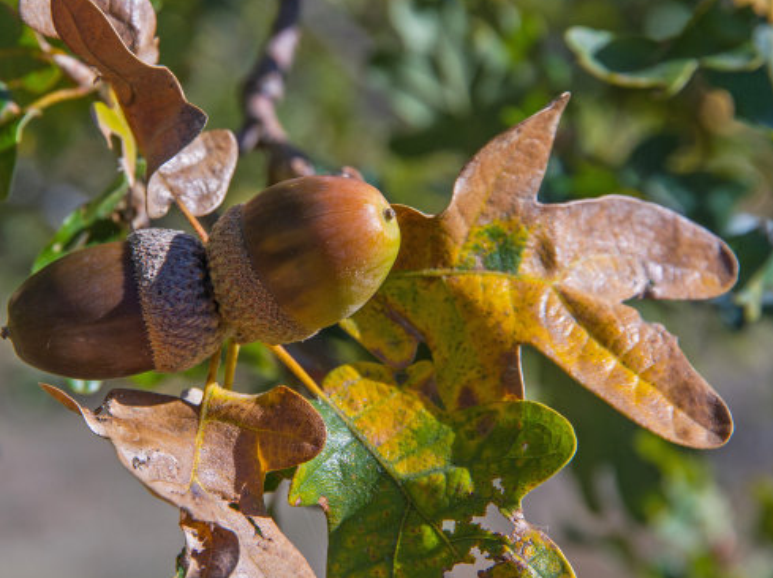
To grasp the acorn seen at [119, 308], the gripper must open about 0.6 in.
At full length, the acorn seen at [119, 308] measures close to 1.0 in.
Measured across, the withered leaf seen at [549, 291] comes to 1.5 in.
